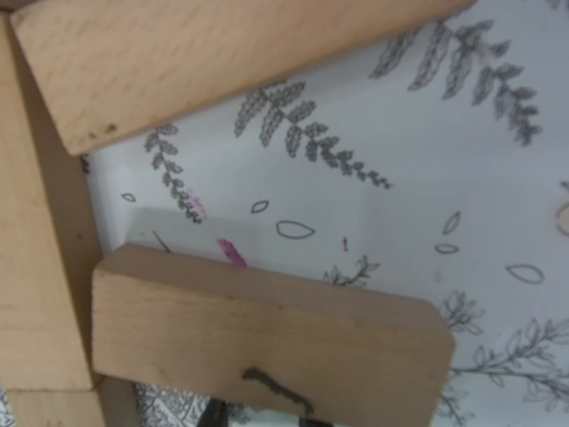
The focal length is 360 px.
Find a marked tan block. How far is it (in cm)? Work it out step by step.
Location: (331, 354)
Edges: (94, 304), (447, 375)
Apparent size = sqrt((447 - 94)^2 + (375 - 304)^2) = 360 px
True size: about 7.5 cm
Distance = focal length * true size / apparent size = 360 * 7.5 / 360 = 7.5 cm
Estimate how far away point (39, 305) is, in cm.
8.0
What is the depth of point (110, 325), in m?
0.079
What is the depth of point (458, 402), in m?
0.091
